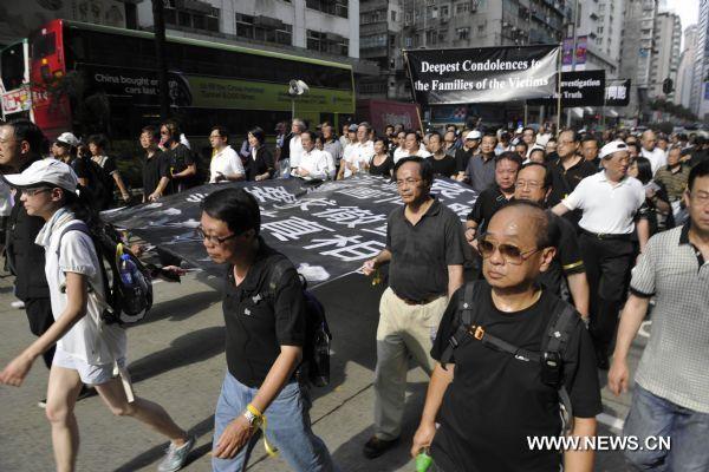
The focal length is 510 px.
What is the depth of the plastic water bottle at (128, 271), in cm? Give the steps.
Edges: (127, 253), (129, 286)
Physical size ≈ 18.3 cm
Size in the image = √((129 - 127)² + (286 - 253)²) = 33 px
Distance = focal length × physical size / size in the image = 510 × 18.3 / 33 = 282.8 cm
